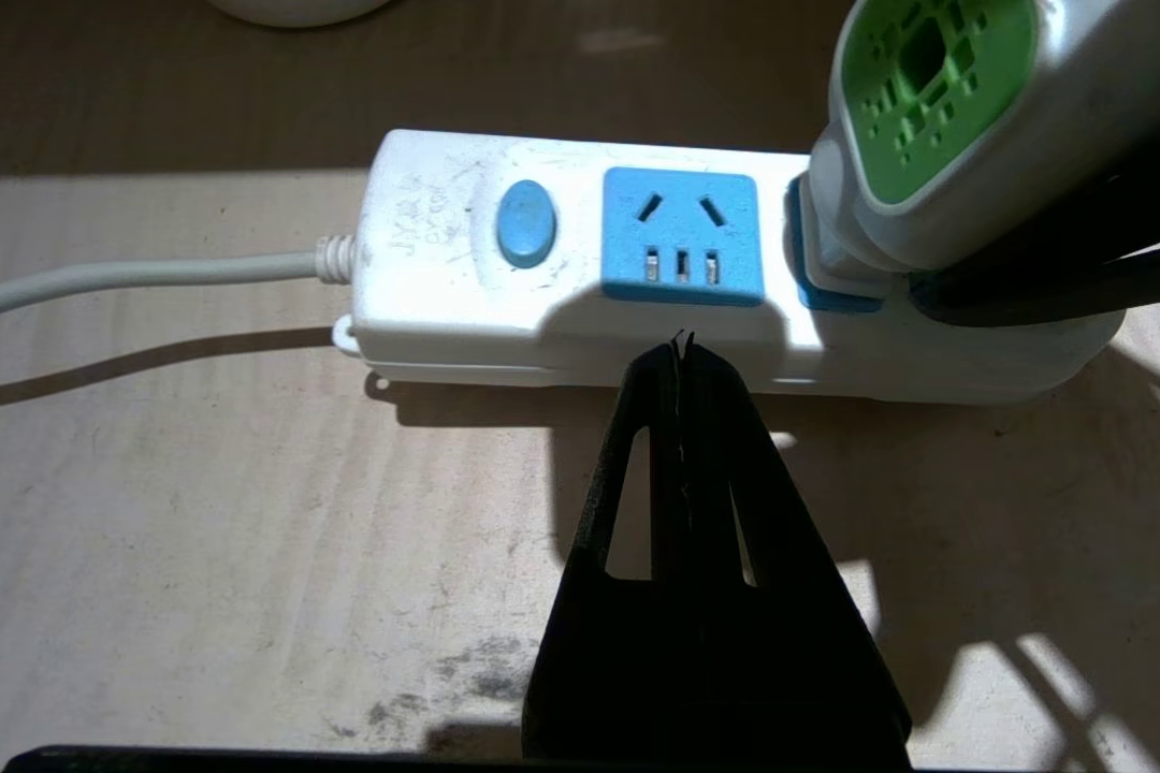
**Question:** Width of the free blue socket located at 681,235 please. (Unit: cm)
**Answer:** 3.0

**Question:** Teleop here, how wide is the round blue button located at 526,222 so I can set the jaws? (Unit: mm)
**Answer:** 11

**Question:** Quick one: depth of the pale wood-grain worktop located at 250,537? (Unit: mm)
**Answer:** 167

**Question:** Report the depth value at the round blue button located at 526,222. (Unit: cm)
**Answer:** 13.4

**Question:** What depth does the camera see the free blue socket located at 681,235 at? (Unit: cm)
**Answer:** 13.3

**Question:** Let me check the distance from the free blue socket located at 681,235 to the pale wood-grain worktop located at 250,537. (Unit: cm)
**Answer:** 12.4

